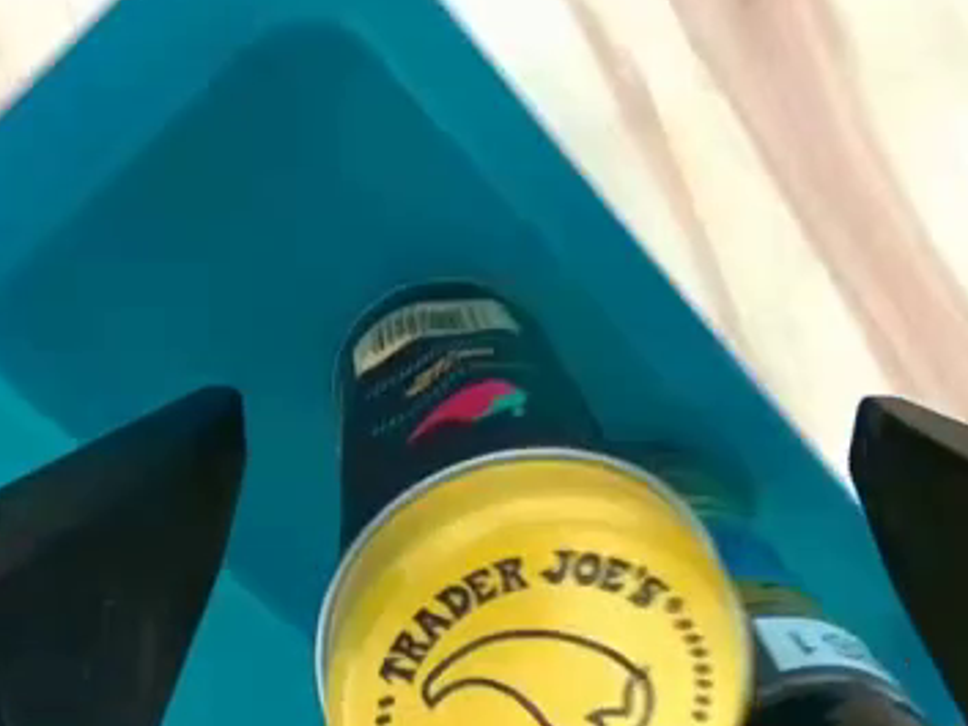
[request] What's the along-axis gap between the gripper tips and the blue container located at 116,250?
[reply] About 8.4 cm along the axis.
[request] What's the left-right separation from the fingertips to the can located at 527,601?
[reply] Around 0.5 cm to the left.
[request] Give the horizontal offset in the image from the fingertips to the blue container located at 116,250.
[reply] 8.7 cm to the left or so.
[request] As viewed from the wrist camera, by how much is the can located at 527,601 above or below the gripper's line?
[reply] 0.9 cm down in the wrist view.
[request] Looking at this photo, what's the depth of the can located at 527,601?
[reply] I'd say 9.5 cm.
